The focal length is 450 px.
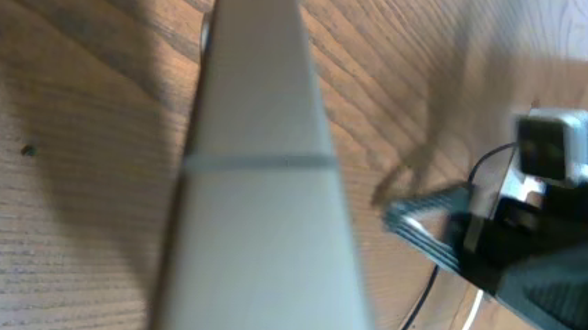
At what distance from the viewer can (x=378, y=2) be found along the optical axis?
0.247 meters

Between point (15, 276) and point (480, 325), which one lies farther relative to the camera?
point (480, 325)

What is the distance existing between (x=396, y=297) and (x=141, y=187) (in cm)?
32.8

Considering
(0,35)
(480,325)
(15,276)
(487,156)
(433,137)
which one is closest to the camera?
(0,35)

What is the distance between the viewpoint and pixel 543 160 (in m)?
0.285

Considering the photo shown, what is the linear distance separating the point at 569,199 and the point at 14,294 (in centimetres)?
29.3

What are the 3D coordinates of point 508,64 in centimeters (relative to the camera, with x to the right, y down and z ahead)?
(22.7, -10.7, 48.5)

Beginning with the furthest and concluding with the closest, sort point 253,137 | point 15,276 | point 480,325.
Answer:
point 480,325
point 15,276
point 253,137

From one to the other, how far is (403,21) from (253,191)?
25.1 centimetres

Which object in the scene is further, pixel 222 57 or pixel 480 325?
pixel 480 325

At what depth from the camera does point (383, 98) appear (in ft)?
0.941

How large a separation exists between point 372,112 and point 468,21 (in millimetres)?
144

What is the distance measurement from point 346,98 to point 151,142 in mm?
127

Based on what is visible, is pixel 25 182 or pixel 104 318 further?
pixel 104 318

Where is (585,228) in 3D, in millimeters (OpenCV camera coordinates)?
(167, 36, 268)

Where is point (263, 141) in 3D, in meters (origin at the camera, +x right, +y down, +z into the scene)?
(-0.004, -0.003, 0.060)

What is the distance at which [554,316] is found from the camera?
0.222 metres

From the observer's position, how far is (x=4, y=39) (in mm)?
112

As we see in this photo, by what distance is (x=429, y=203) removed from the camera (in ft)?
1.029

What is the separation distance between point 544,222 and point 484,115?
0.208m

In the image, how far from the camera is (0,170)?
12.2cm

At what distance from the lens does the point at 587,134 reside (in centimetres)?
26.4

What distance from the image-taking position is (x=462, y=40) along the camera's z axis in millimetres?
362
